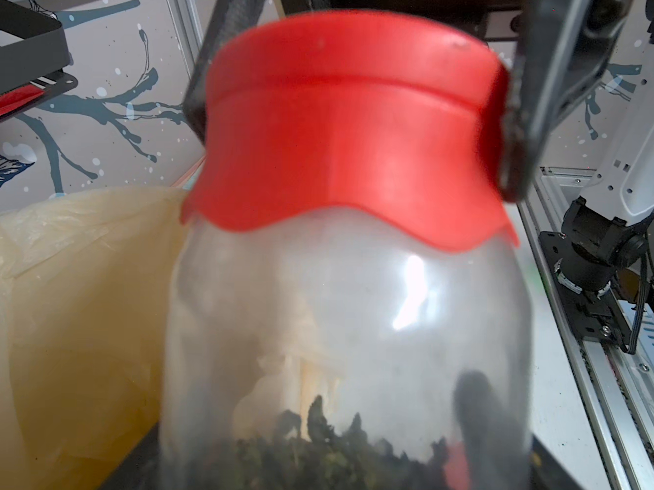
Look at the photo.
Which way is the yellowish plastic bag liner at (12, 315) from the fingertips, left or right, and how far? Use m. -> left by 0.221
Tell me the distance from the viewpoint to the yellowish plastic bag liner at (12, 315). Use m. Leave out the unit. -> 0.233
